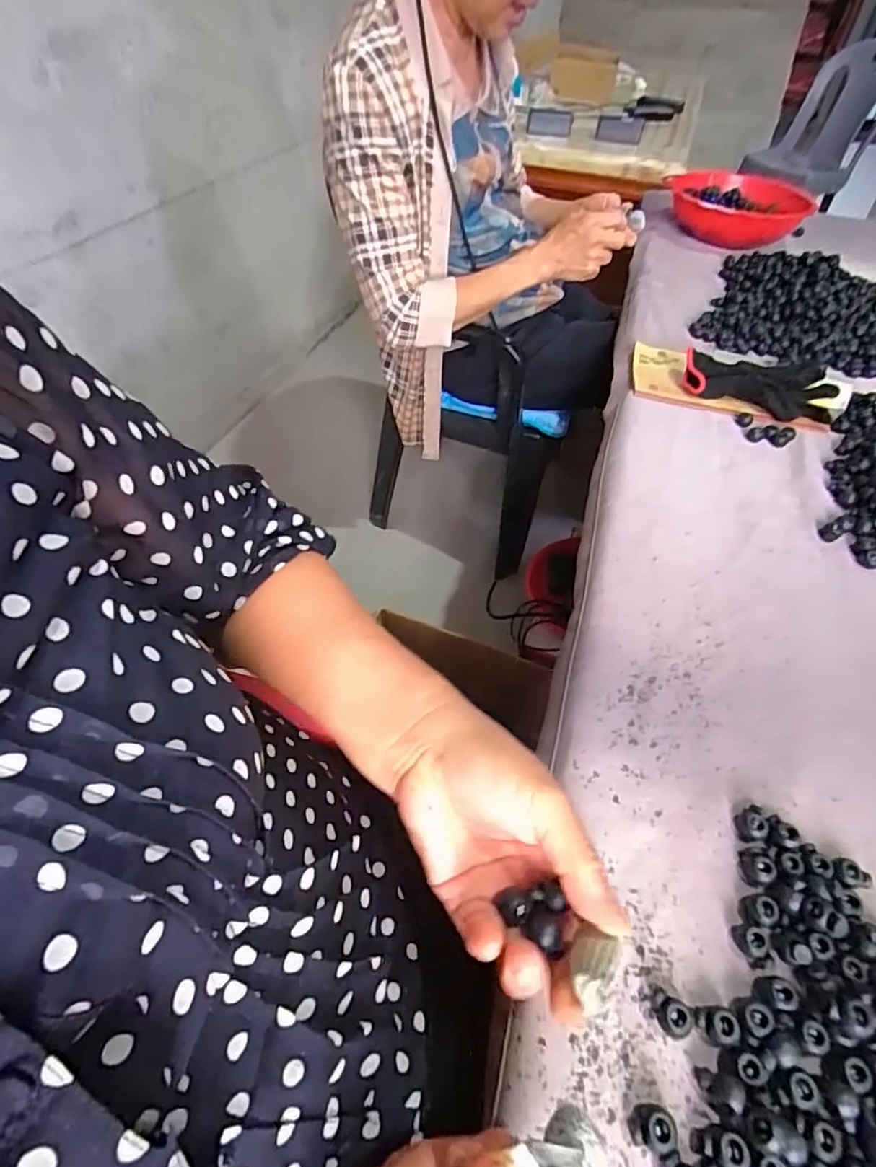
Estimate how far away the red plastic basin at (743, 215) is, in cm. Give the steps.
Opposite edges: (670, 190), (818, 207)
Physical size: about 27.8 cm
Apparent size = sqrt((818 - 670)^2 + (207 - 190)^2) = 149 px
Focal length: about 560 px
Distance from the camera = focal length * physical size / apparent size = 560 * 27.8 / 149 = 104.5 cm
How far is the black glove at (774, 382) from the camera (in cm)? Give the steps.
Opposite edges: (681, 382), (846, 402)
Physical size: about 18.9 cm
Apparent size = sqrt((846 - 681)^2 + (402 - 382)^2) = 166 px
Distance from the camera = focal length * physical size / apparent size = 560 * 18.9 / 166 = 63.8 cm
